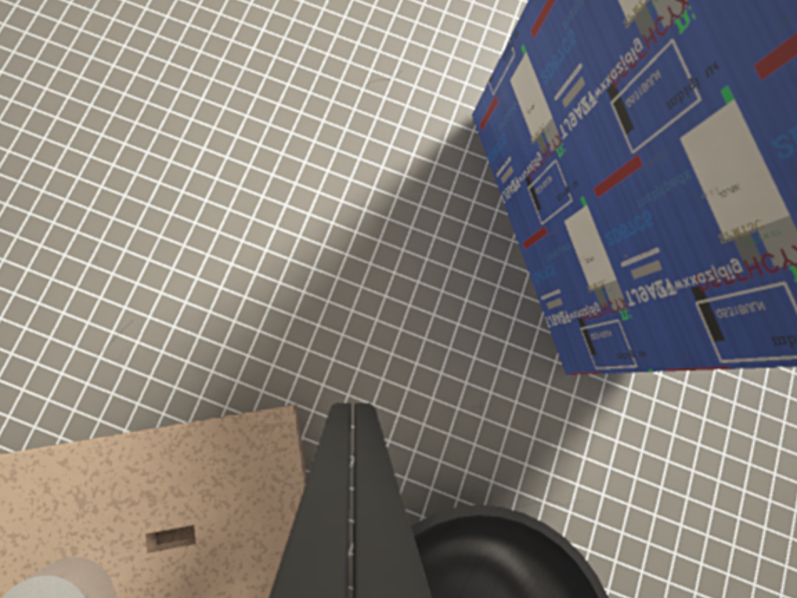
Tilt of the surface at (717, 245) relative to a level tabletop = 90°
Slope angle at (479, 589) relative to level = 0°
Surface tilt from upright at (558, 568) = 37°
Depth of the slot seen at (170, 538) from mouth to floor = 0.8 cm
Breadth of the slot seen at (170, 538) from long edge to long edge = 0.6 cm
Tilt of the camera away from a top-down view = 12°
